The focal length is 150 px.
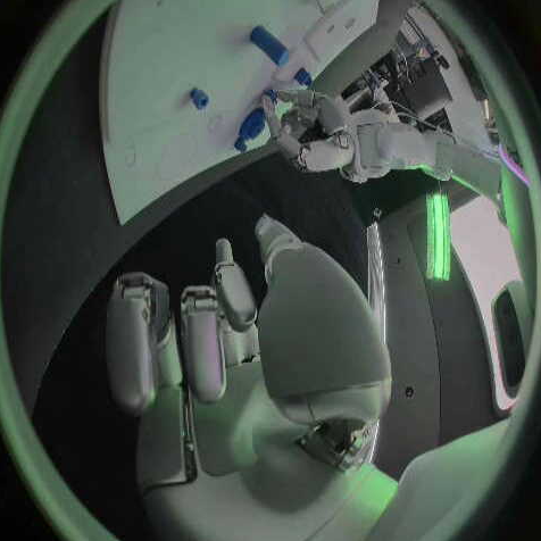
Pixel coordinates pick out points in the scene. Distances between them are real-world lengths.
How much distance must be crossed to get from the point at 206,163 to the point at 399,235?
3018 mm

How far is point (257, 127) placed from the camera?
9.31 inches

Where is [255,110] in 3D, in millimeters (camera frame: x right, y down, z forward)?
(-25, -221, 209)

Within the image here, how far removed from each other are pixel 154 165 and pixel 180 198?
0.143 meters

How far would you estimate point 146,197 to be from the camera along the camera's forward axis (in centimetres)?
15.5

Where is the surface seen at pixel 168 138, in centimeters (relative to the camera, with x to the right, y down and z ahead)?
(-10.9, -11.6, 12.0)

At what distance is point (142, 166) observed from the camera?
11.5cm

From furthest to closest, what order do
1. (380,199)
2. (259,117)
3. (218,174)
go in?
(380,199) > (218,174) > (259,117)

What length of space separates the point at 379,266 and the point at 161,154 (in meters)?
2.794

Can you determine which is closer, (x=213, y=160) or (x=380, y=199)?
(x=213, y=160)

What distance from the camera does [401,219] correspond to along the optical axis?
2.161m

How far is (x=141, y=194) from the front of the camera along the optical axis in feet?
0.469

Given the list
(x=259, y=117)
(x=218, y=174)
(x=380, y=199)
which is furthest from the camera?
(x=380, y=199)

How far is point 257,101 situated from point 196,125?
11.8 centimetres

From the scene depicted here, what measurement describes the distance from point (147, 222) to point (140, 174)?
4.72 inches

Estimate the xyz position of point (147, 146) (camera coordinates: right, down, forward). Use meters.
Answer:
(-0.120, -0.099, 0.101)

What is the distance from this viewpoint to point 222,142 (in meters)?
0.220

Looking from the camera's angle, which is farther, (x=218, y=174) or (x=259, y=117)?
(x=218, y=174)

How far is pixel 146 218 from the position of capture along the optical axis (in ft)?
0.672

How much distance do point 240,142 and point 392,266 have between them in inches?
103.84

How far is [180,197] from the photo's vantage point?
26.0cm

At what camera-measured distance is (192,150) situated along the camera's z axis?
0.571 ft

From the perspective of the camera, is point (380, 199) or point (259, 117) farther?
point (380, 199)
